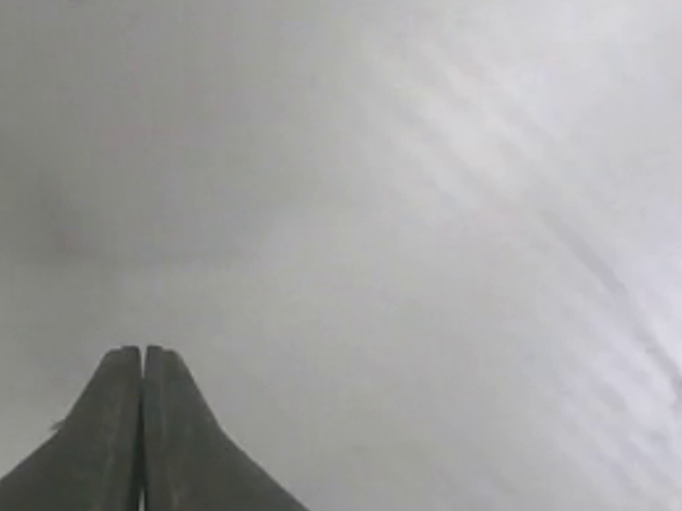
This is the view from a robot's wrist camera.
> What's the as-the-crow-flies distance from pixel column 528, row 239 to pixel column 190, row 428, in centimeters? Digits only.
9.9
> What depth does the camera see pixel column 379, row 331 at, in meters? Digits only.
0.194
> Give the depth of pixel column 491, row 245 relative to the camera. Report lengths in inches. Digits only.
7.5
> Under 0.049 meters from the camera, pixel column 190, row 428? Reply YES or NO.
NO
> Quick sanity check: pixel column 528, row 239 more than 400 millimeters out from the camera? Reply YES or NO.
NO
